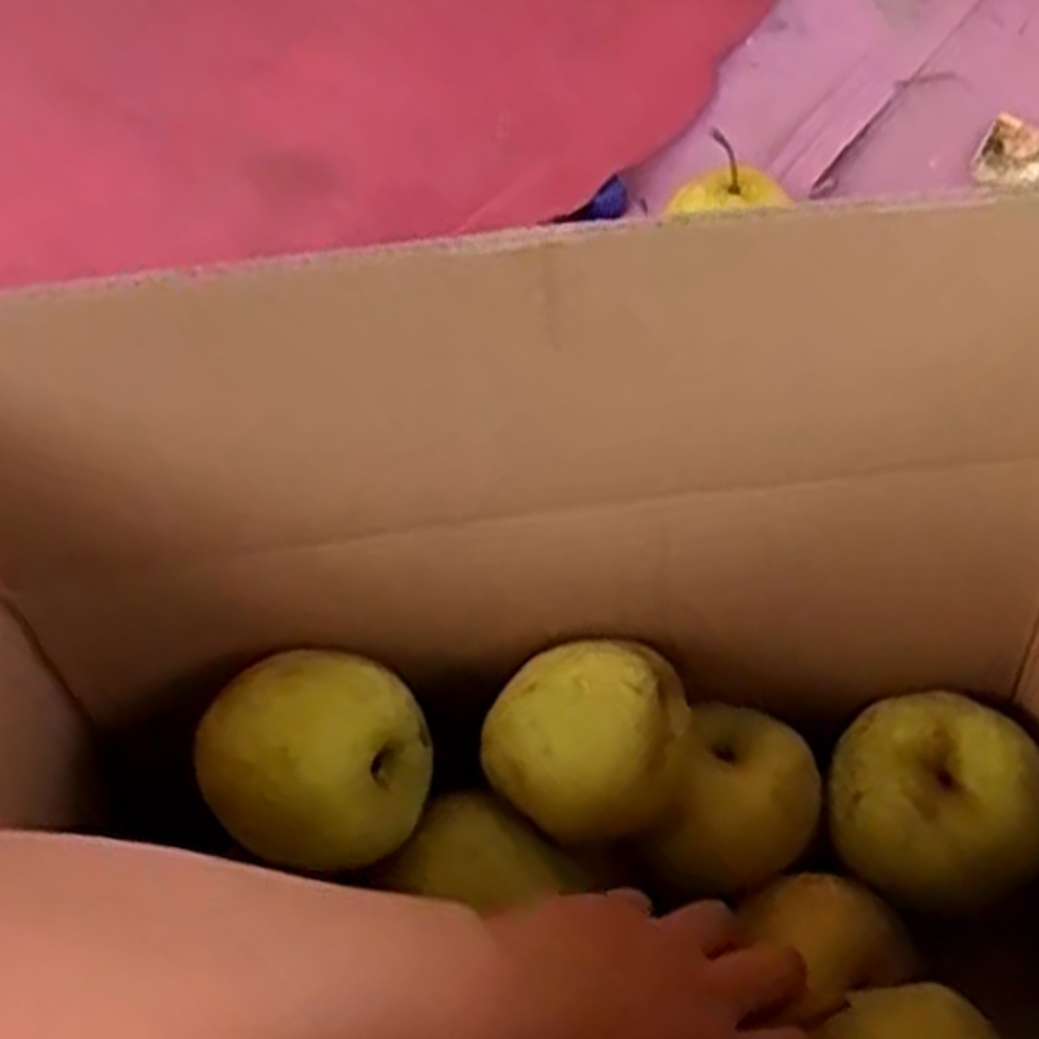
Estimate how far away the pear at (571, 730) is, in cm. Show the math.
Opposite edges: (481, 740), (685, 740)
True size ≈ 7.6 cm
Size in pixels = 685 - 481 = 204 px
Focal length ≈ 1420 px
Distance = focal length * true size / size in pixels = 1420 * 7.6 / 204 = 52.9 cm
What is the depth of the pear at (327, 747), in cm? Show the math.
Opposite edges: (192, 757), (433, 757)
True size ≈ 8.4 cm
Size in pixels = 433 - 192 = 241 px
Distance = focal length * true size / size in pixels = 1420 * 8.4 / 241 = 49.5 cm
